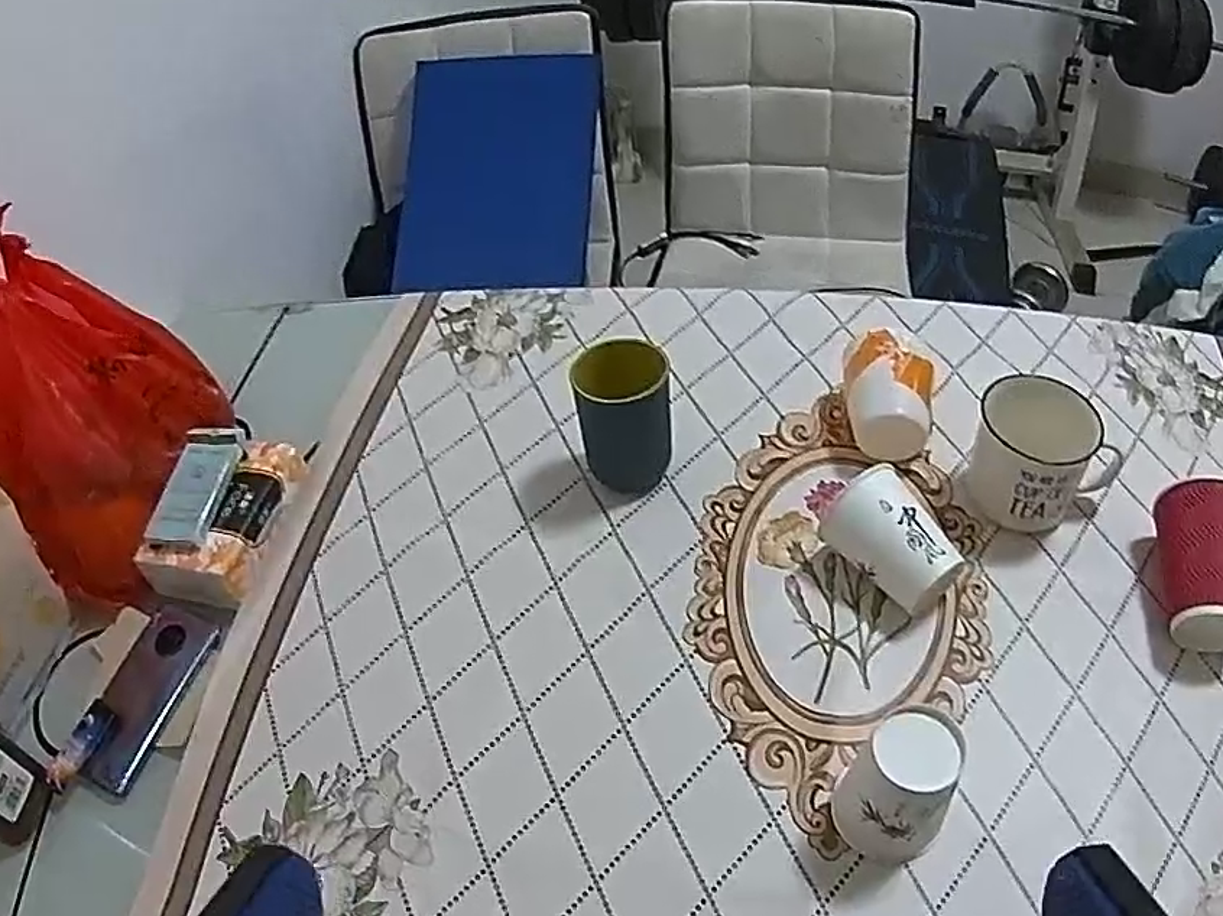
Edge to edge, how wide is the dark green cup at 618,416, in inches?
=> Around 2.6 inches
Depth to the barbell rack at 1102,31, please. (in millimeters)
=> Around 1681 millimeters
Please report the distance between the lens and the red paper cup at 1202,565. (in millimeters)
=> Around 550 millimeters
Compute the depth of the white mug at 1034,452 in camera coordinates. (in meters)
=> Around 0.582 meters
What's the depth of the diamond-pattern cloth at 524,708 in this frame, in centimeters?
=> Around 57.7 centimeters
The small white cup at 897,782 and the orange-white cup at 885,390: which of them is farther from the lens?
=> The orange-white cup
